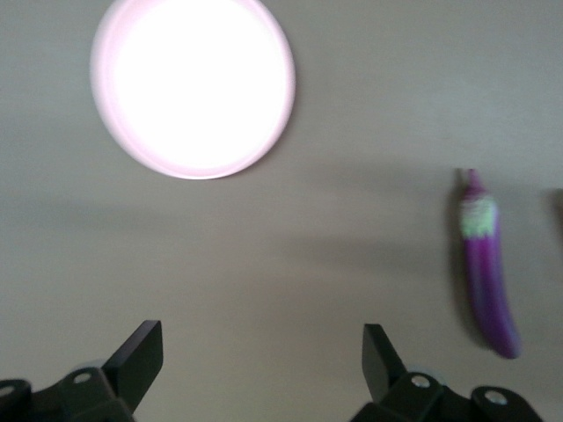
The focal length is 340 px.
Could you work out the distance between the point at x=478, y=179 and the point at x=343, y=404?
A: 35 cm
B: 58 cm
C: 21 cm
A
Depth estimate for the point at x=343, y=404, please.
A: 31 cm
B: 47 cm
B
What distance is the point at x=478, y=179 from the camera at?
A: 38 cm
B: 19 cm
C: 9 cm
A
